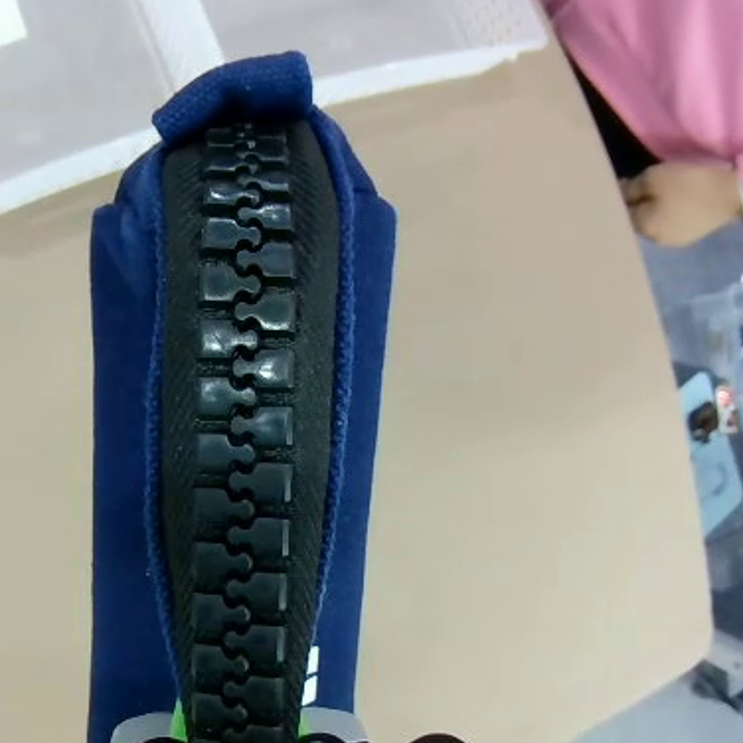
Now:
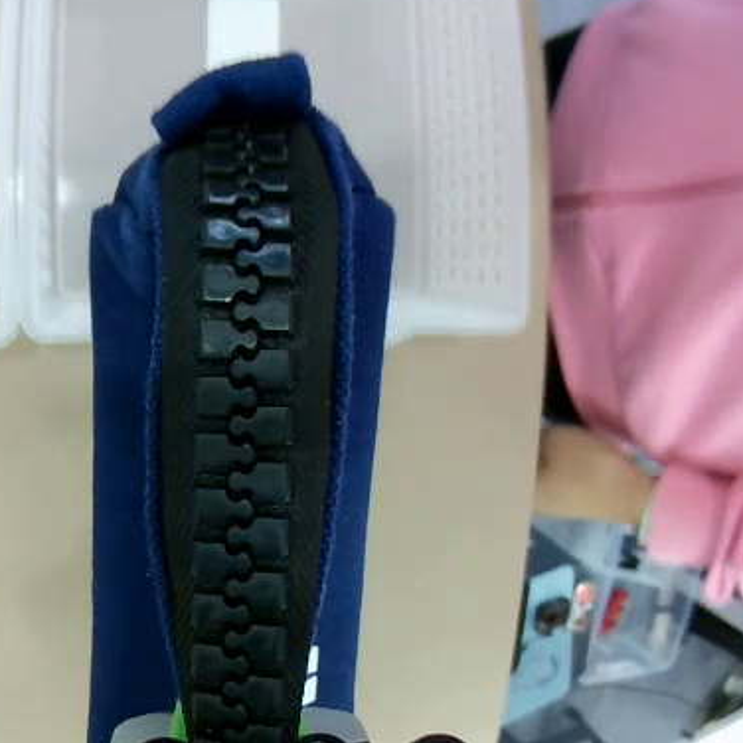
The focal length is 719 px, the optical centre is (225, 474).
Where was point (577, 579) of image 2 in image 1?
[715, 384]
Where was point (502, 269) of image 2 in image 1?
[519, 15]
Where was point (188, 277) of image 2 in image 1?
on the gripper
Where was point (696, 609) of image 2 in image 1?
out of view
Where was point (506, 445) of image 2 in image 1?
[584, 163]
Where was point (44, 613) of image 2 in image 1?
hidden
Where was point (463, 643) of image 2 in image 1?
[619, 330]
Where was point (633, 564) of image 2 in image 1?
out of view
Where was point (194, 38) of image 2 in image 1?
out of view
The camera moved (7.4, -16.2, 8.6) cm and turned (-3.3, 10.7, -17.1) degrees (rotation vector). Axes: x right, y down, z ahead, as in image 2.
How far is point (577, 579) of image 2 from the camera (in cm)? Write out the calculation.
In image 1: (715, 384)
Lens distortion: too large to triangulate
Depth by eye: about 103.7 cm
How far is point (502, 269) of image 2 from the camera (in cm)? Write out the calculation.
In image 1: (519, 15)
Lens distortion: too large to triangulate
Depth by eye: about 29.5 cm
